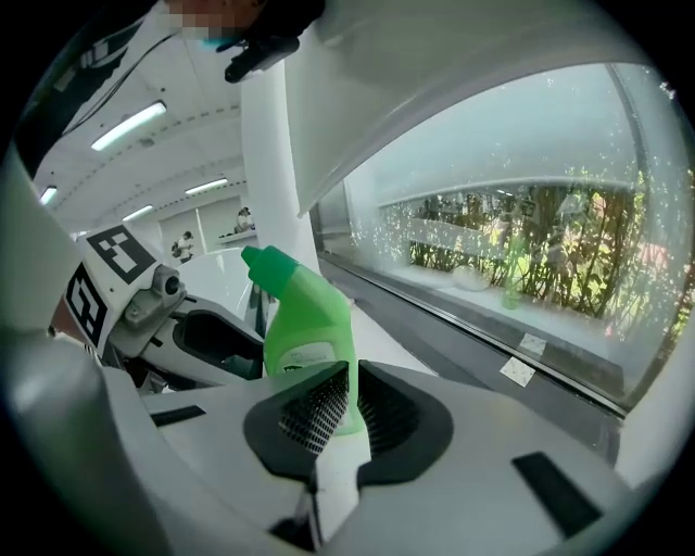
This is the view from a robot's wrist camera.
Input: Give a pixel on a bottle, and its distance along the optical axis in meters. Not visible? Then just say "n/a".
Output: <308, 331>, 0.11 m
Input: So how far away from us is the spot at <291, 252> in this picture? Report lengths in meters. Answer in a sentence.
Output: Along the camera's viewing axis, the spot at <291, 252> is 0.62 m out.
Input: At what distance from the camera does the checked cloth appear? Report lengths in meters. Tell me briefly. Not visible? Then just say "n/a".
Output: n/a
Input: Note to self: check how much farther the spot at <210, 245> is from the camera than the spot at <216, 185>. Report lengths in meters. Answer in a sentence.
Output: In this image, the spot at <210, 245> is behind the spot at <216, 185> by roughly 0.71 m.
